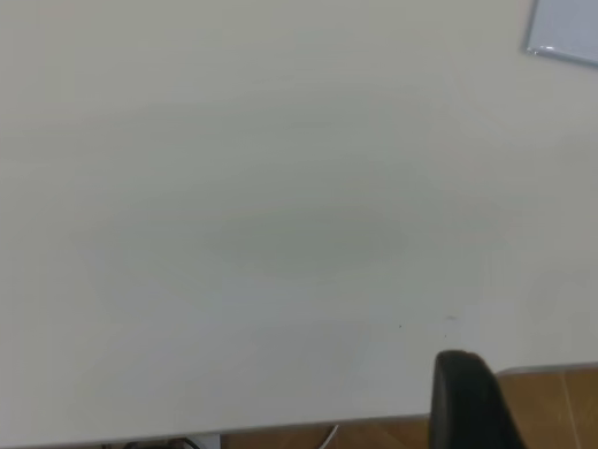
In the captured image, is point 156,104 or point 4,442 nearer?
point 4,442

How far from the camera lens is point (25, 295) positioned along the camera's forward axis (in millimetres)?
477

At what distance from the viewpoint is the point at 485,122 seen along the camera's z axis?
52.2 cm

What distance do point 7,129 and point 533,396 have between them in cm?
105.5

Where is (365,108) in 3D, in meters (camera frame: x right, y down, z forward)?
(0.049, -0.087, 0.529)

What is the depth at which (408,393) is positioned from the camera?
1.477 ft

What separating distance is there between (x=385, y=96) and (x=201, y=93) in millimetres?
139

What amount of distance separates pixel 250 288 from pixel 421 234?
0.125m

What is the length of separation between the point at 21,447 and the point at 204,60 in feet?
0.993

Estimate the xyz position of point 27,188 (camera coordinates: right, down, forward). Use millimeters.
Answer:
(-193, -26, 507)

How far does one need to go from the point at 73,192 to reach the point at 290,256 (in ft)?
0.532

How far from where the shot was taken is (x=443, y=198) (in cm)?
50.0

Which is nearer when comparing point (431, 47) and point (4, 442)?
point (4, 442)

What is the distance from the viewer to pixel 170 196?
0.503 m

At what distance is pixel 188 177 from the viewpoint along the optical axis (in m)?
0.509

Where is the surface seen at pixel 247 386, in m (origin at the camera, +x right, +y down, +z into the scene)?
(-0.033, 0.105, 0.453)

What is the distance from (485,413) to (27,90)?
0.512 m

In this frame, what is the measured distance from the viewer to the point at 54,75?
0.543m

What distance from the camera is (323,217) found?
496mm

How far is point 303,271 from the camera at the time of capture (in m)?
0.481
